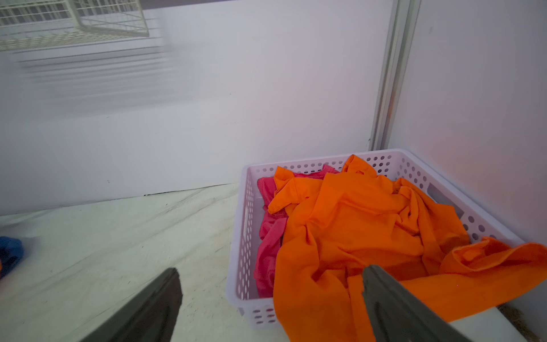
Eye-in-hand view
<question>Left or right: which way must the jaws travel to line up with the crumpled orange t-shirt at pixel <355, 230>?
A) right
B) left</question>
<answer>A</answer>
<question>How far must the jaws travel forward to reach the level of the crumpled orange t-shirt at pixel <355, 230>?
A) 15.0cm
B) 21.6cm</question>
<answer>A</answer>
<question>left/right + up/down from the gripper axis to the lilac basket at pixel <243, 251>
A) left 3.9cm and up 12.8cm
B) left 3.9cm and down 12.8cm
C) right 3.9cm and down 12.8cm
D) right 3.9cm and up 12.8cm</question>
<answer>B</answer>
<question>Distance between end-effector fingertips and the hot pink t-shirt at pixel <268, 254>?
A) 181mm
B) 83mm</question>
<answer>A</answer>
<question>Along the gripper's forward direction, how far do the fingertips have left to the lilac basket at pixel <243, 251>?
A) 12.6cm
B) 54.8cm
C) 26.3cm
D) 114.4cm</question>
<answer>A</answer>
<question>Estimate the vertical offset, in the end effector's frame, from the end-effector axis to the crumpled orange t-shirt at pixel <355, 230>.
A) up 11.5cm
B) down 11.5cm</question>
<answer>B</answer>
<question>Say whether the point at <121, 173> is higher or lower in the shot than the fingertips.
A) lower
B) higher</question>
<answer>B</answer>
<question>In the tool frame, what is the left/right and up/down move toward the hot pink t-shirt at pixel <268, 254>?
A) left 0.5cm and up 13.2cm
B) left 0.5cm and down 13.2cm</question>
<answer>B</answer>
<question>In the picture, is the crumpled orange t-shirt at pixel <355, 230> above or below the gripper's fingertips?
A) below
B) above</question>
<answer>B</answer>
